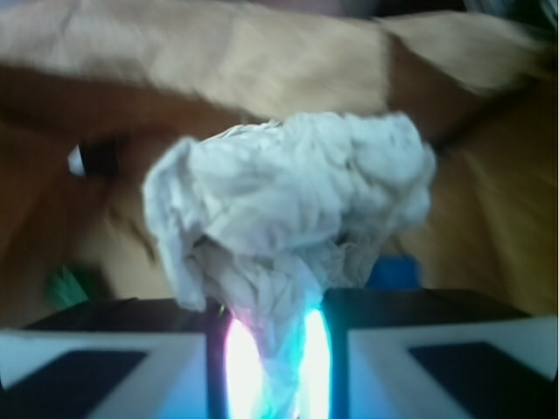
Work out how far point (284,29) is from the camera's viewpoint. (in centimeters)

roughly 6.8 cm

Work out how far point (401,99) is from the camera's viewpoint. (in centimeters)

roughly 7.2 cm

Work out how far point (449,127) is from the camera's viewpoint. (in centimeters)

roughly 10.2 cm

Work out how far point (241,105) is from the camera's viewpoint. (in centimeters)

roughly 7.3 cm

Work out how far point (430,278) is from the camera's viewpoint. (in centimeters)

roughly 14.6 cm

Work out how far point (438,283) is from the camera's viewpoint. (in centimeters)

roughly 14.3 cm

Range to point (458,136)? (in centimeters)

roughly 10.4 cm

